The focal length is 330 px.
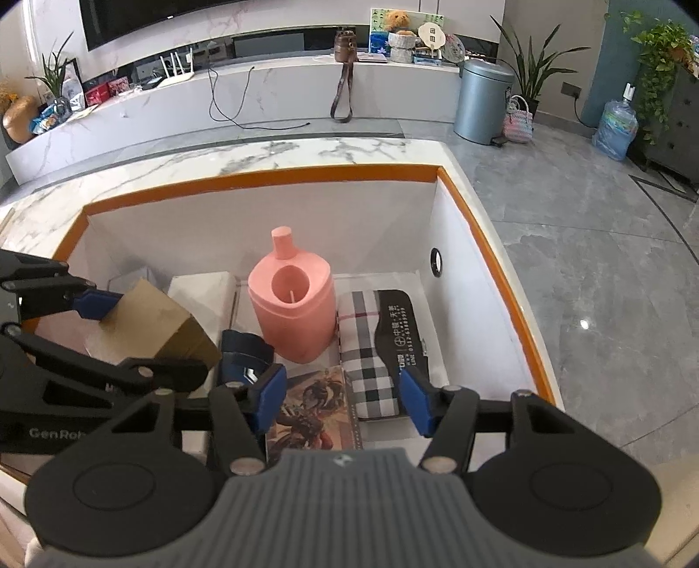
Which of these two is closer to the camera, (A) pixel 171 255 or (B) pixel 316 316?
(B) pixel 316 316

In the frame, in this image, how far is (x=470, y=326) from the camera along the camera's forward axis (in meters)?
0.195

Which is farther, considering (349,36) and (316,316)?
(349,36)

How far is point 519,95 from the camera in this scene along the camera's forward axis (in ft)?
4.469

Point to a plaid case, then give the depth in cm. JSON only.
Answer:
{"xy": [378, 345], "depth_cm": 23.2}

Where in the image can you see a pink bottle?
(291, 302)

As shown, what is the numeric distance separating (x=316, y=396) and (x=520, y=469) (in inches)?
6.20

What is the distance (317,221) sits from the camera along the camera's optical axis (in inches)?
9.78

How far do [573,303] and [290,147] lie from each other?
2.837 ft

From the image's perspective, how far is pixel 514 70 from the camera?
137.7 cm

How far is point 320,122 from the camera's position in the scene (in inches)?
58.63

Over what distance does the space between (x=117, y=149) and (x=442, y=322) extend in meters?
2.111

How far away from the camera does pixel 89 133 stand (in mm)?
1363

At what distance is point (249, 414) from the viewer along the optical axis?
0.092 m

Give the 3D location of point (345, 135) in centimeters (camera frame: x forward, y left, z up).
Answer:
(138.8, -0.5, 73.1)

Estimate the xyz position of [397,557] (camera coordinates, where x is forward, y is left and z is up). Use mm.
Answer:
(33, -7, -36)

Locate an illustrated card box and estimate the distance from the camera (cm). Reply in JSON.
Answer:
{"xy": [315, 411], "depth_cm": 19.1}

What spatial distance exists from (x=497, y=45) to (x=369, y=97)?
0.885m

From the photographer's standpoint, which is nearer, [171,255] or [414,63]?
[171,255]

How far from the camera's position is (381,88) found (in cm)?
139.0

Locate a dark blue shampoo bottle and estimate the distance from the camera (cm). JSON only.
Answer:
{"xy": [243, 348], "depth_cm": 22.1}
